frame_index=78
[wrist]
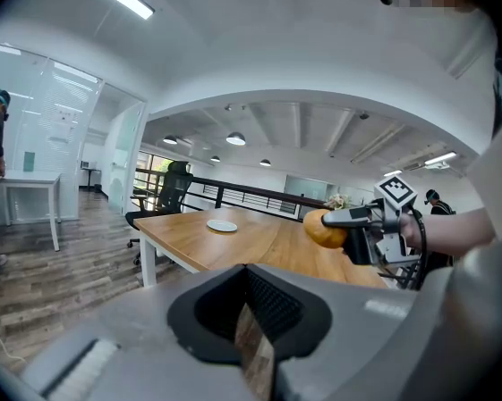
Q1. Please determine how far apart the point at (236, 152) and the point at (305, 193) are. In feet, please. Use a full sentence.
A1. From the point at (236, 152) to the point at (305, 193) it is 13.4 feet.

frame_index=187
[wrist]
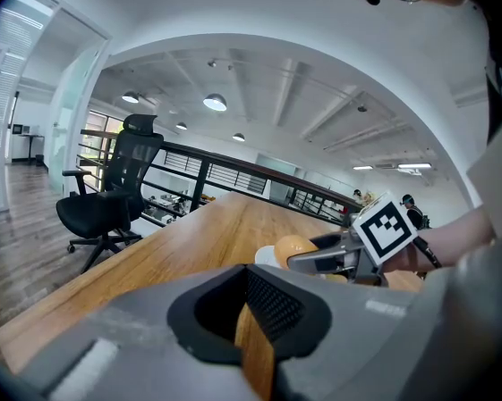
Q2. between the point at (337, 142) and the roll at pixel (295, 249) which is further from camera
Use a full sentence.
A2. From the camera's viewpoint, the farther of the point at (337, 142) and the roll at pixel (295, 249) is the point at (337, 142).

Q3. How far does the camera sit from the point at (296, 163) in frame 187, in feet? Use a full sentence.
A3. In camera coordinates, the point at (296, 163) in frame 187 has a depth of 19.5 feet.

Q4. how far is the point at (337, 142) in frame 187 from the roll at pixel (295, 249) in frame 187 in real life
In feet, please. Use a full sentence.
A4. A straight line from the roll at pixel (295, 249) in frame 187 to the point at (337, 142) in frame 187 would be 20.5 feet long.

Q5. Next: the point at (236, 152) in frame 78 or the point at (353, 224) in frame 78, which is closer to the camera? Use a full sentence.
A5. Between the point at (236, 152) in frame 78 and the point at (353, 224) in frame 78, the one more in the foreground is the point at (353, 224) in frame 78.

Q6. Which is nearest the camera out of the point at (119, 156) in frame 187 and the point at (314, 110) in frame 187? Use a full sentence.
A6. Comparing how far the point at (119, 156) in frame 187 and the point at (314, 110) in frame 187 are from the camera, the nearer is the point at (119, 156) in frame 187.

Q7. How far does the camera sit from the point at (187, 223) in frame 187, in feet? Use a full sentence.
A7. The estimated depth of the point at (187, 223) in frame 187 from the camera is 1.0 feet.

